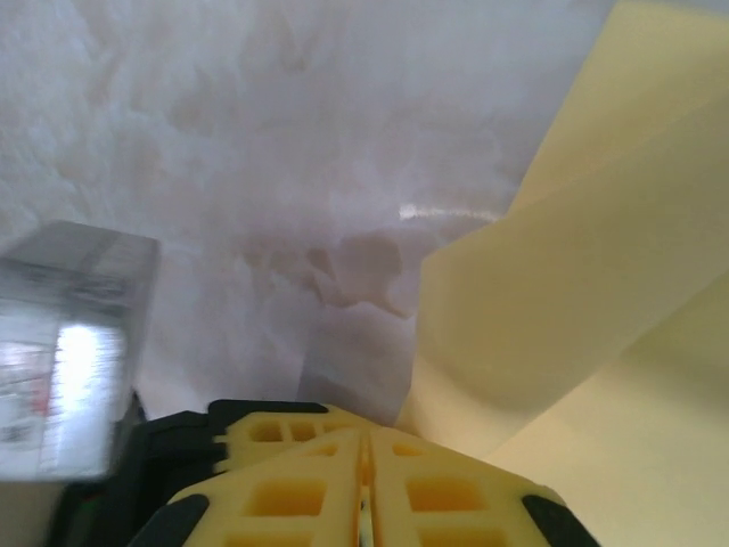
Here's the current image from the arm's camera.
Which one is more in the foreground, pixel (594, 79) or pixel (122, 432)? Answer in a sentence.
Comparing how far pixel (594, 79) and pixel (122, 432) are from the camera, the nearer is pixel (122, 432).

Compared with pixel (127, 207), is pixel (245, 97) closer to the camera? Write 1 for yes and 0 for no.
1

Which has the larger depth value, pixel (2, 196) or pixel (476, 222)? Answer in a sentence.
Measured from the camera, the farther of pixel (2, 196) and pixel (476, 222) is pixel (2, 196).

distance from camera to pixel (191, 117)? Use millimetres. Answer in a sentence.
Looking through the camera, pixel (191, 117) is about 195 mm away.

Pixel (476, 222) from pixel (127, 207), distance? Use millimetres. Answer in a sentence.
The Euclidean distance from pixel (476, 222) to pixel (127, 207) measures 191 mm.

